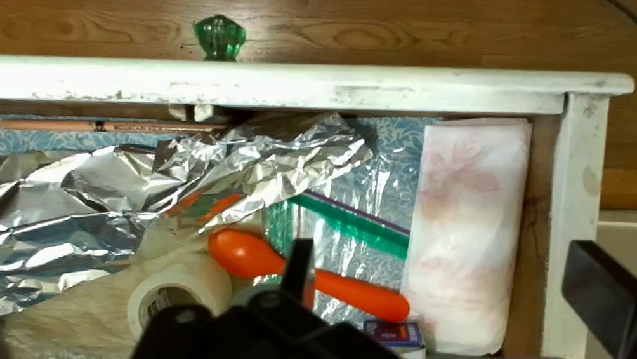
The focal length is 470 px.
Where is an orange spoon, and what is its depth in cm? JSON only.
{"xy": [247, 257], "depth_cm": 34.2}
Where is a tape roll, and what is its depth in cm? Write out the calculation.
Location: (193, 283)
Edge pixels: (128, 305), (228, 277)
Size in the image = sqrt((228 - 128)^2 + (305 - 277)^2) = 104 px
Real size: about 6.8 cm
Depth = focal length * real size / size in the image = 470 * 6.8 / 104 = 30.7 cm
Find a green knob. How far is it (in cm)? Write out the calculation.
Location: (218, 32)
Edge pixels: (197, 37), (245, 37)
Size in the image = 245 - 197 = 48 px
Real size: about 2.8 cm
Depth = focal length * real size / size in the image = 470 * 2.8 / 48 = 27.4 cm
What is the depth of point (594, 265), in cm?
14.1
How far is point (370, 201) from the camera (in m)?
0.347
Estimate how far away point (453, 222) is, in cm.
31.8
